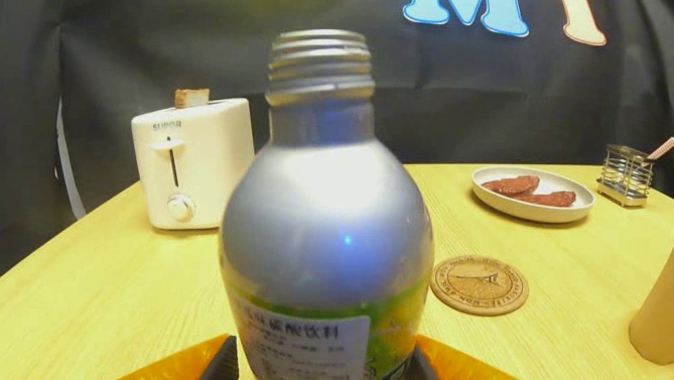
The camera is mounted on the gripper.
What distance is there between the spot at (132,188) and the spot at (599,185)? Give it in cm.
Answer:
86
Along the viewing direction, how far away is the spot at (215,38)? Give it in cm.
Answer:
58
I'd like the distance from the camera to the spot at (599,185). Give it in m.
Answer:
0.48
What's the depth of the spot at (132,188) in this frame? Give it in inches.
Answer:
20
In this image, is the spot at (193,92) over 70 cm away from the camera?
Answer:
No.
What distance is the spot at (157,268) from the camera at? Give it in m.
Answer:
0.27
